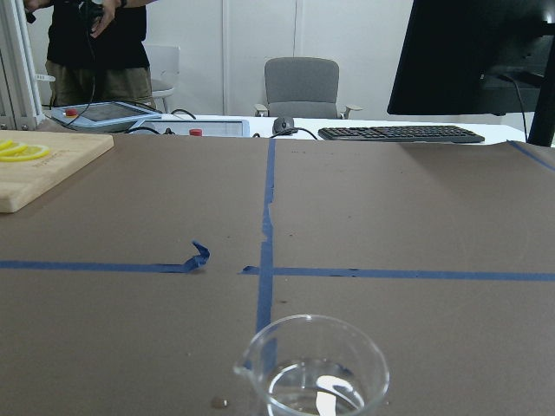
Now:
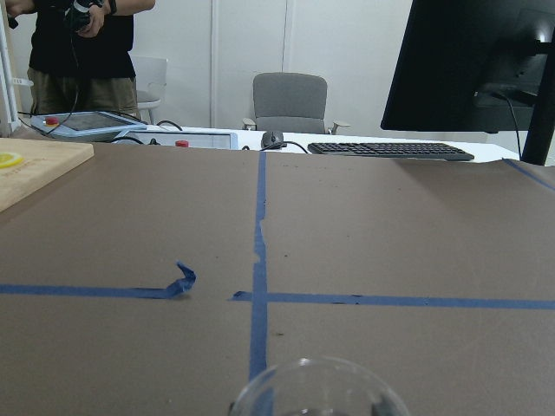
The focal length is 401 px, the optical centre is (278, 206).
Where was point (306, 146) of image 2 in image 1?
[316, 132]
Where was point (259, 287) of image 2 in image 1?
[266, 262]
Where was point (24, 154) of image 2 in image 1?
[51, 146]
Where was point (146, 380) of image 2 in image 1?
[168, 338]
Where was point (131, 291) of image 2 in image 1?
[153, 267]
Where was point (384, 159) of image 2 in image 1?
[390, 144]
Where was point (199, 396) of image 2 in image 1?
[213, 351]
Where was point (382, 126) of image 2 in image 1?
[389, 112]
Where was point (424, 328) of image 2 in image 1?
[412, 297]
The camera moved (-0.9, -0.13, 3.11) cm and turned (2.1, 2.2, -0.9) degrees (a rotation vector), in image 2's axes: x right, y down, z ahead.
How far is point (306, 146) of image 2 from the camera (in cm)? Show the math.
Same point in image 1: (316, 132)
Lens distortion: small
Without the rotation = (316, 132) rotated by (-2.1, -2.2, 0.9) degrees = (301, 148)
Shift in x = 301 - 306 = -5 px, too small to triangulate
Depth ≈ 115.1 cm
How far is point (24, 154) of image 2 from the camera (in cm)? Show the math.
Same point in image 1: (51, 146)
Lens distortion: small
Without the rotation = (51, 146) rotated by (-2.1, -2.2, 0.9) degrees = (32, 156)
Shift in x = 32 - 24 = 8 px, too small to triangulate
Depth ≈ 47.8 cm
